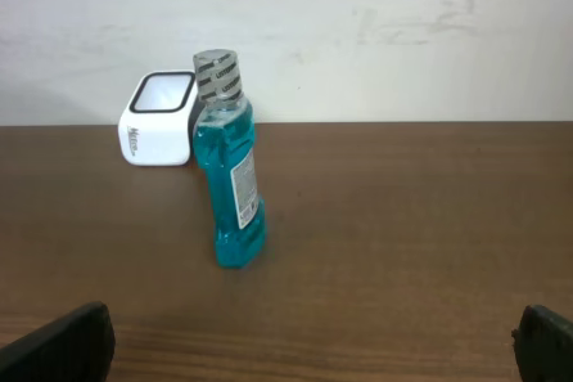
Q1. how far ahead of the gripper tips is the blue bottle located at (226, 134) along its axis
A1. Around 211 mm to go.

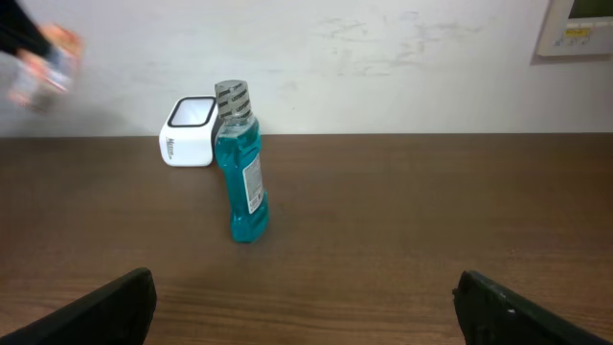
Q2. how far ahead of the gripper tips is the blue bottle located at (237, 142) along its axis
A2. Around 209 mm to go.

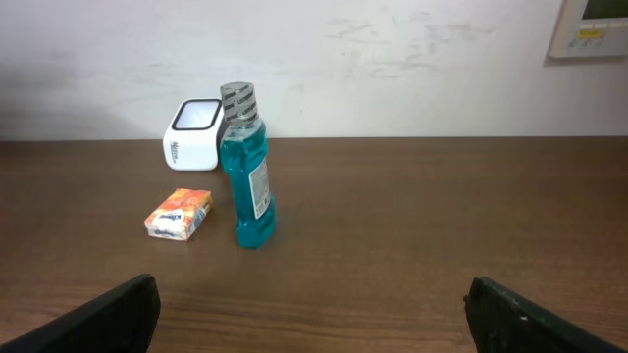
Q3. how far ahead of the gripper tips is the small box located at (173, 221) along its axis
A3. Around 246 mm to go.

